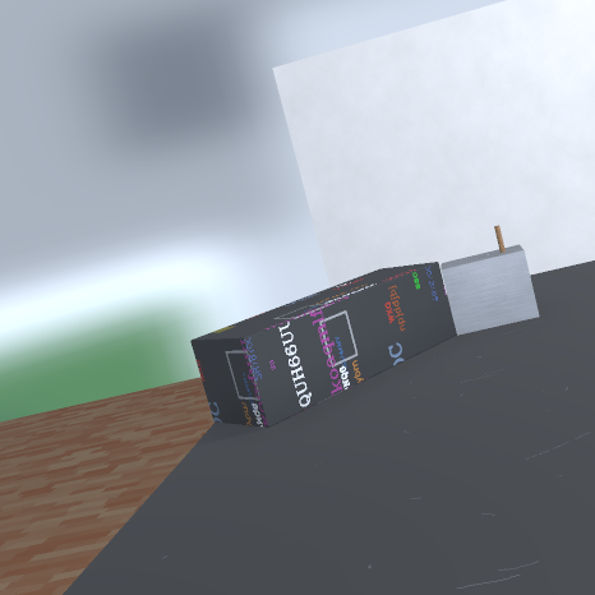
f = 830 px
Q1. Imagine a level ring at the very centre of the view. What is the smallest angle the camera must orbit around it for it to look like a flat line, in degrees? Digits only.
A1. 7

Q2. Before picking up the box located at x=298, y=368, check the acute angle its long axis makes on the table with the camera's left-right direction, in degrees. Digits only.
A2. 39

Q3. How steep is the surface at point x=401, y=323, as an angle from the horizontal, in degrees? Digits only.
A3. 90

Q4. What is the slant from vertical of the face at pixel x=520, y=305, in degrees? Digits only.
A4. 0

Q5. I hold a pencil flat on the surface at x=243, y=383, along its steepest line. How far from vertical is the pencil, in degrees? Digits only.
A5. 0

